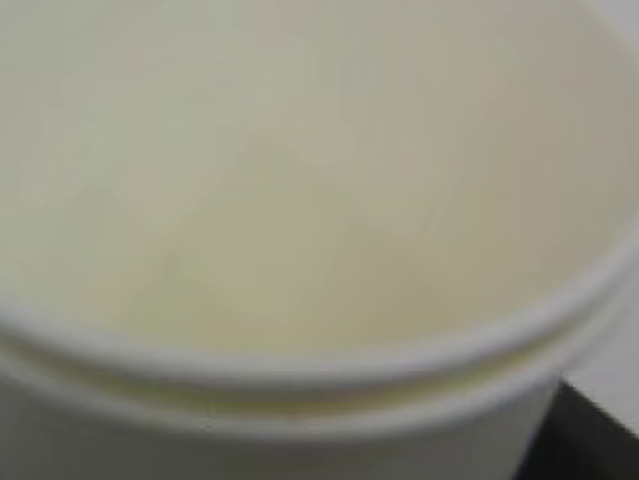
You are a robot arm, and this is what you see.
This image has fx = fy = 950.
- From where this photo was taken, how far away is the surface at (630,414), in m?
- Approximately 0.164 m
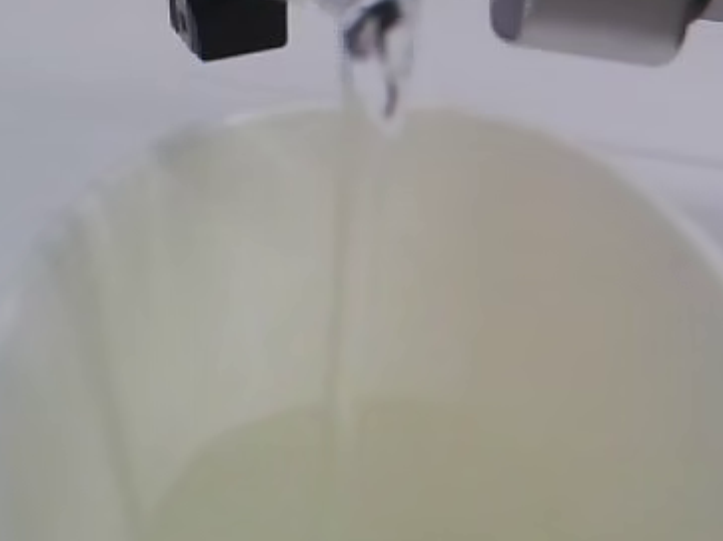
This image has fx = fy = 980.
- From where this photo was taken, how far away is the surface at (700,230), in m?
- Approximately 0.363 m
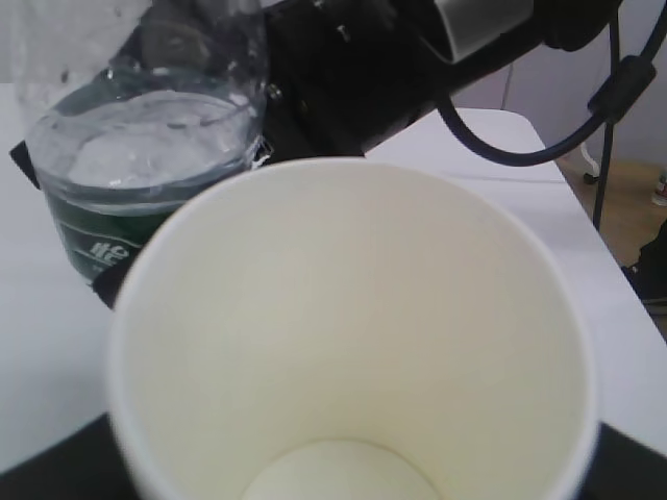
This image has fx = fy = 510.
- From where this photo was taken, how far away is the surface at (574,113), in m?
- Approximately 1.833 m
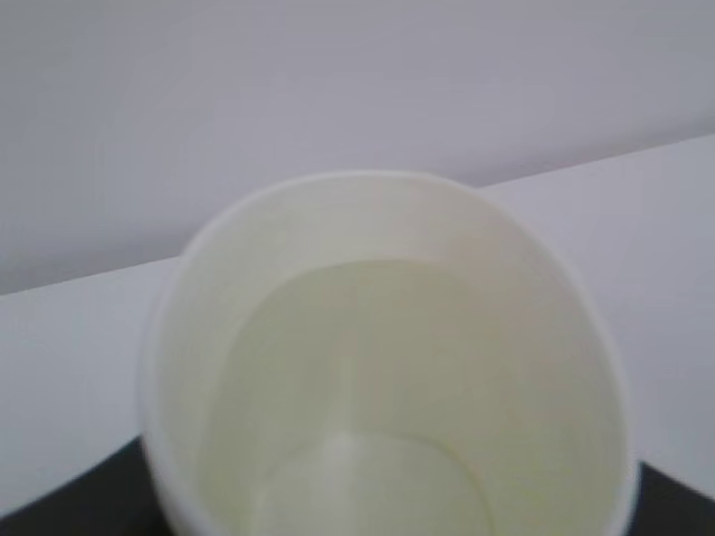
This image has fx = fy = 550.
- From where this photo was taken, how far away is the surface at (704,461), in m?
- Approximately 0.211 m
